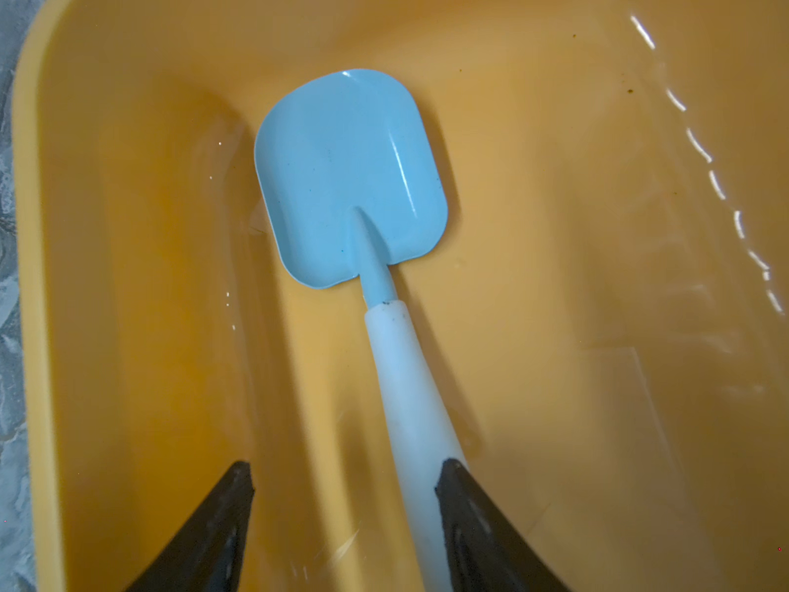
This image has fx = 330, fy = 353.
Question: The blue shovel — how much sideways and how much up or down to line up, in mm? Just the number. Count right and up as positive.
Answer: -5, 69

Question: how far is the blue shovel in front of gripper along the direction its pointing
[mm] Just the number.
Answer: 92

